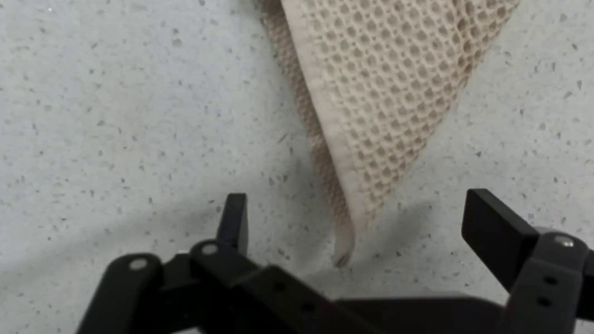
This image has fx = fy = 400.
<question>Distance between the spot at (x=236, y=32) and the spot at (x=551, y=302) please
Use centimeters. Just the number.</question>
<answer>14</answer>
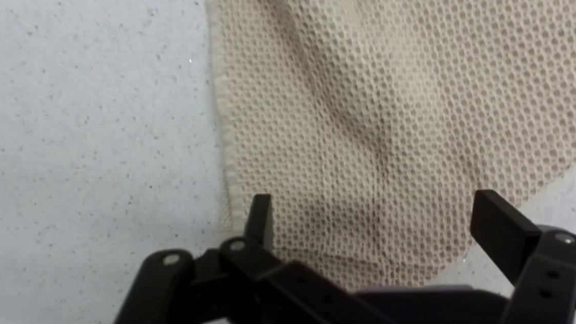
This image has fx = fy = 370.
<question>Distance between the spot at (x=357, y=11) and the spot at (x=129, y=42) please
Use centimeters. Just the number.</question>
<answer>15</answer>
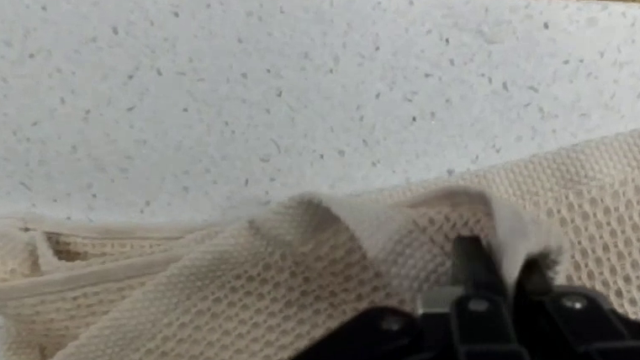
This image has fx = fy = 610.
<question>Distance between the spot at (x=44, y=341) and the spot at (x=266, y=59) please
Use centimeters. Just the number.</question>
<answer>15</answer>
